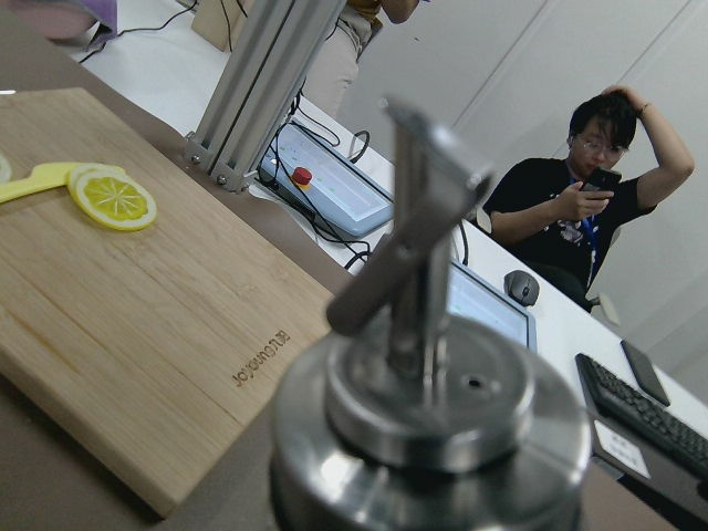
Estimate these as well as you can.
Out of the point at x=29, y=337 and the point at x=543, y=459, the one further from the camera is the point at x=29, y=337.
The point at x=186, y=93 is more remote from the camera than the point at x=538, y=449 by 0.727 m.
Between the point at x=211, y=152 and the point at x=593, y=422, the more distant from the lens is the point at x=593, y=422.
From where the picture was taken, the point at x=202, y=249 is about 0.404 m away.
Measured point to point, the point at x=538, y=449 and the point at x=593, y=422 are 0.584 m apart.
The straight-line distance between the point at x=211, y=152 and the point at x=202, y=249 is 0.135 m.
